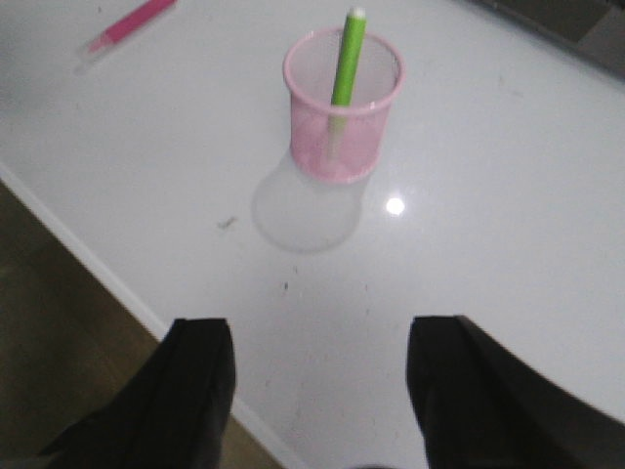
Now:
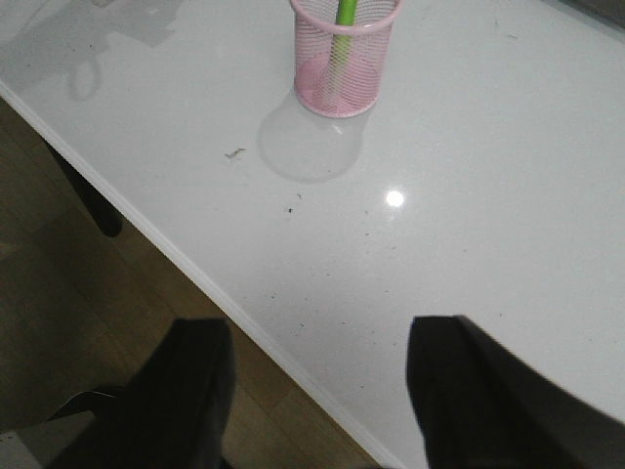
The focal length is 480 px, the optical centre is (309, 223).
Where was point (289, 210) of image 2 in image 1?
[285, 285]
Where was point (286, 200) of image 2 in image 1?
[282, 273]
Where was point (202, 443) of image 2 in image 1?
on the gripper
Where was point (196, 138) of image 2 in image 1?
[189, 204]
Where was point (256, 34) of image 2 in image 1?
[252, 88]
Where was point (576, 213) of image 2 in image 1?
[583, 290]
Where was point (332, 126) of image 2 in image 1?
[331, 191]
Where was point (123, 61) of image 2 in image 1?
[114, 118]
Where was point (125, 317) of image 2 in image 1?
[121, 340]
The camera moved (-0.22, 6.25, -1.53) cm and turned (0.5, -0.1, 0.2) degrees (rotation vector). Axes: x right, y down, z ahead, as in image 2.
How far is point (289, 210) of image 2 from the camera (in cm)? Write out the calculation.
In image 1: (285, 285)
Lens distortion: small
Without the rotation = (285, 285) rotated by (-0.5, 0.1, -0.2) degrees = (286, 289)
Parallax in y = 289 - 210 = 79 px
Pixels from centre = 289 - 223 = 66 px
Depth = (focal length · move down - pixels from centre · move ahead) / parallax = (480 · 6.25 - 66 · (-1.53)) / 79 = (3000 - (-100.98)) / 79 = 3100.98 / 79 = 39.3 cm
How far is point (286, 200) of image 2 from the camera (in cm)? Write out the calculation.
In image 1: (282, 273)
Lens distortion: small
Without the rotation = (282, 273) rotated by (-0.5, 0.1, -0.2) degrees = (283, 277)
Parallax in y = 277 - 200 = 77 px
Pixels from centre = 277 - 223 = 54 px
Depth = (focal length · move down - pixels from centre · move ahead) / parallax = (480 · 6.25 - 54 · (-1.53)) / 77 = (3000 - (-82.62)) / 77 = 3082.62 / 77 = 40.0 cm
